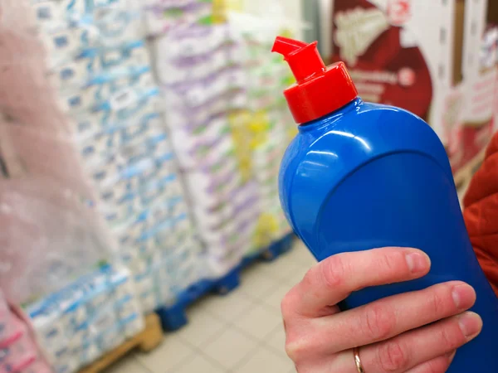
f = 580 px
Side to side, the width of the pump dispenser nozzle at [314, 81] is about 37 mm.
